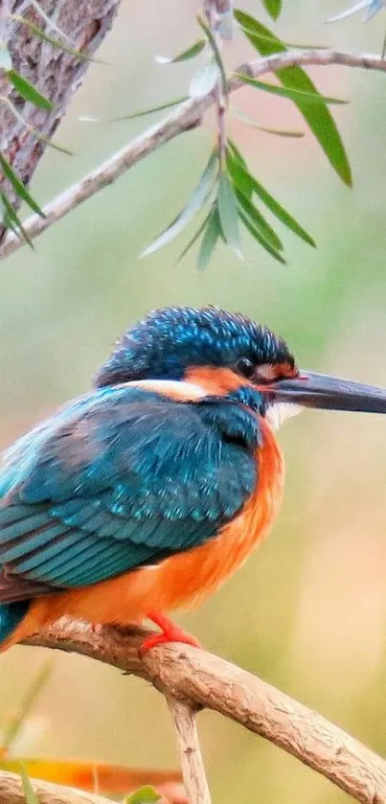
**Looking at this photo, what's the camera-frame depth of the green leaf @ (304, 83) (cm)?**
About 36.0 cm.

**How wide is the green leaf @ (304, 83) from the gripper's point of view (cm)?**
That'd be about 0.5 cm.

